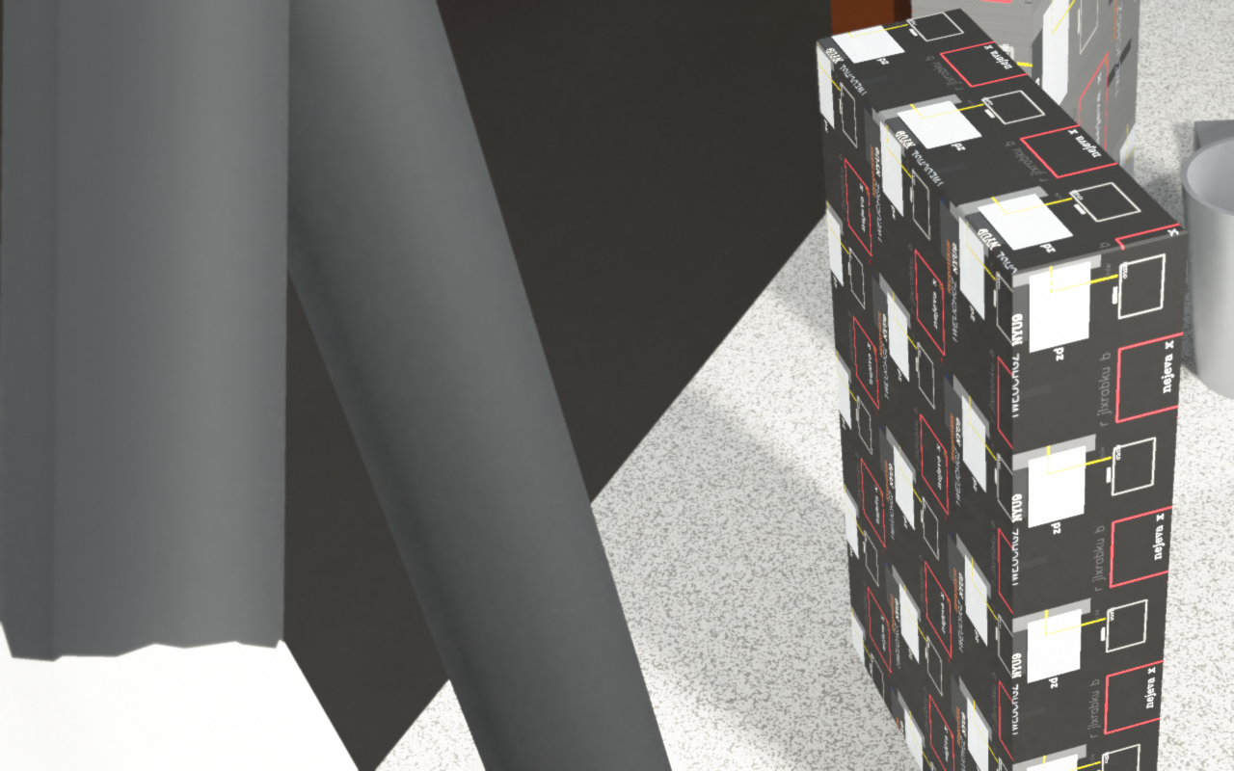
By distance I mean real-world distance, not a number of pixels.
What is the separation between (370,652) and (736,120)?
41.41 inches

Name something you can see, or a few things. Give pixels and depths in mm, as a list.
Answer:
- box (999,405): 633 mm

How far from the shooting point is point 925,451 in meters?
0.72

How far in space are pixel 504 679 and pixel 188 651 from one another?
0.19 meters

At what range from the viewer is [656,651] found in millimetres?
914

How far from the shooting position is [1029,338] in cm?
60.8

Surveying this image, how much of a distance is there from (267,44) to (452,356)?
4.62 inches

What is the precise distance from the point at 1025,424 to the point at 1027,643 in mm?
92

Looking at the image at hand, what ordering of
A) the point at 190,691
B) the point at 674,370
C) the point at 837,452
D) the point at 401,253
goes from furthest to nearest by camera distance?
1. the point at 674,370
2. the point at 837,452
3. the point at 401,253
4. the point at 190,691

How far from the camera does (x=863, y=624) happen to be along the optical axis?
87.4 centimetres

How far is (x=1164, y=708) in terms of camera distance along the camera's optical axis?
85.0cm

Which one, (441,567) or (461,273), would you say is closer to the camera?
(461,273)

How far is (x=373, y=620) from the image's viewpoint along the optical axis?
1937 mm

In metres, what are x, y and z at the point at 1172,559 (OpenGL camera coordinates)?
(0.253, -0.079, -0.925)

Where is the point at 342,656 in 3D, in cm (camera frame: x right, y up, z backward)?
(-25.7, -25.4, -190.0)

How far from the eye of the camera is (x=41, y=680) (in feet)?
1.19

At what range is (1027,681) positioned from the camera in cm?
68.9

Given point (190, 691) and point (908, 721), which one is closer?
point (190, 691)
